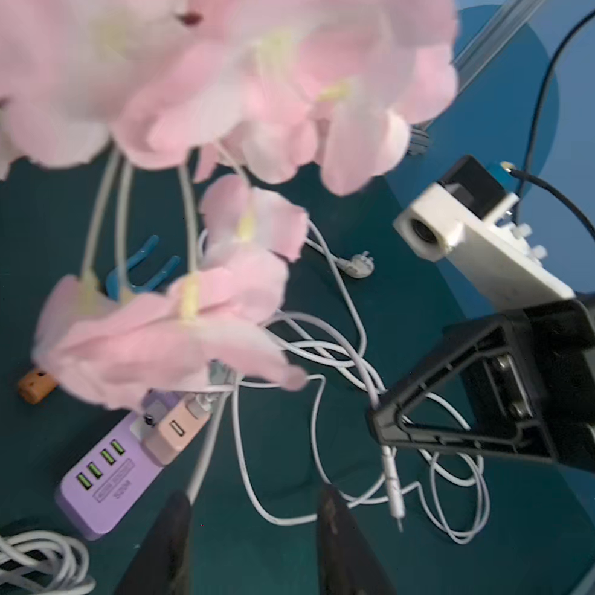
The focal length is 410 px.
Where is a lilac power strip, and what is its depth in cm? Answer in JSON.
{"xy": [114, 472], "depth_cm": 29.7}
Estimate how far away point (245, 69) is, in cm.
6.7
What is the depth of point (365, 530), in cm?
40.2
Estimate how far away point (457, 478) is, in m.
0.494
